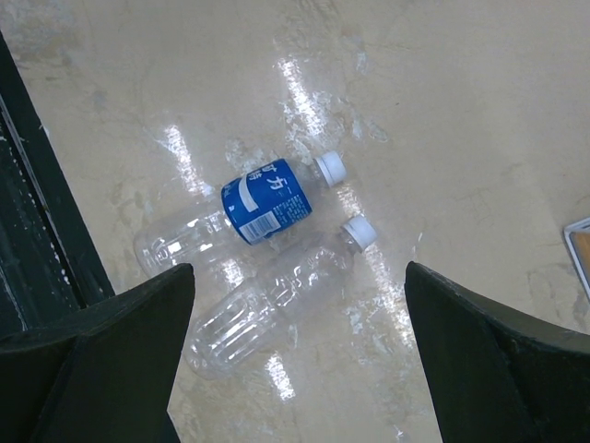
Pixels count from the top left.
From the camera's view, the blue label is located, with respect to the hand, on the left.
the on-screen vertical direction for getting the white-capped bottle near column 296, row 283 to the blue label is up
